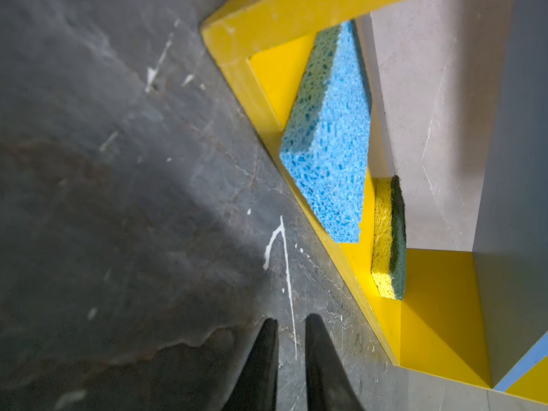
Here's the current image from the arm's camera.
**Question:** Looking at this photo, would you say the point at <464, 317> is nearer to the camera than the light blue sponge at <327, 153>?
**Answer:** No.

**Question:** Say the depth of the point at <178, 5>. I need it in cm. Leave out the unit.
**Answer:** 7.5

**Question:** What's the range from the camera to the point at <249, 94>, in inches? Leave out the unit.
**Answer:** 3.7

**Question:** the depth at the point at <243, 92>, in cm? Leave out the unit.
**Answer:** 9.3

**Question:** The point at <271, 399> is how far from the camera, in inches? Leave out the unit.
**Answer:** 3.0

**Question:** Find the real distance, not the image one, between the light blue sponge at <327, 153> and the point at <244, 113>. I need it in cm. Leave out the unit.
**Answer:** 3.7

